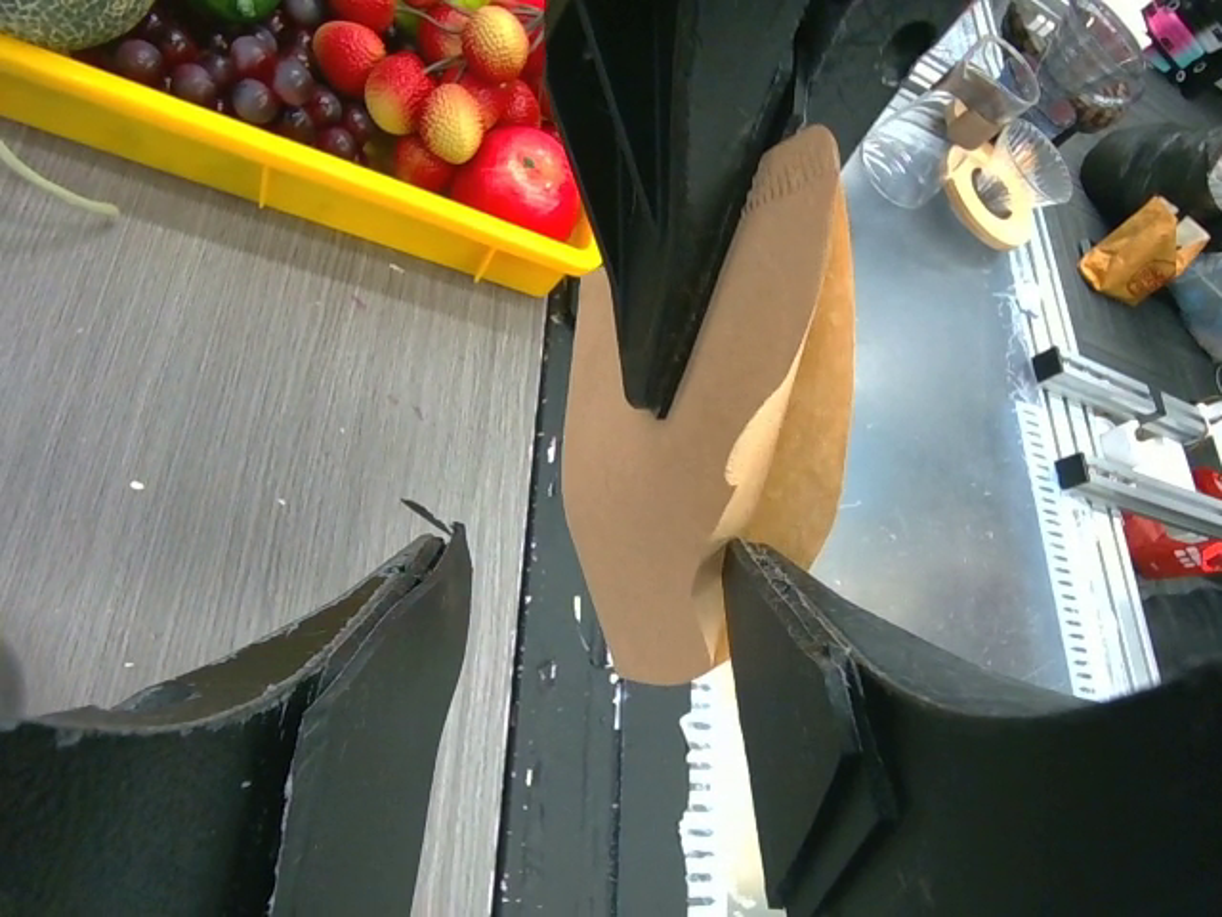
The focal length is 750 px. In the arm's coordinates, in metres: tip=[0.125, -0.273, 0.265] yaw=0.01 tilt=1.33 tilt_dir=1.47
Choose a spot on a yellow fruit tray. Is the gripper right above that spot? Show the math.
Yellow fruit tray: pixel (52, 94)
Where the gripper would land: (377, 700)
Gap right in the picture ≈ -0.189 m
Gap up in the picture ≈ 0.254 m
Picture right, in the arm's axes = (cos(yaw), sin(yaw)) = (cos(0.01), sin(0.01)) = (1.000, 0.010)
Picture up, in the arm's axes = (-sin(yaw), cos(yaw)) = (-0.010, 1.000)
Move = gap right × picture right + gap up × picture up = -0.189 × (1.000, 0.010) + 0.254 × (-0.010, 1.000) = (-0.192, 0.252) m
Target = tip + move = (0.125, -0.273) + (-0.192, 0.252) = (-0.067, -0.021) m
Distance to move = √((-0.192)² + 0.252²) = 0.317 m
Lined up (within 0.02 m)? 0.317 ≥ 0.02, so no
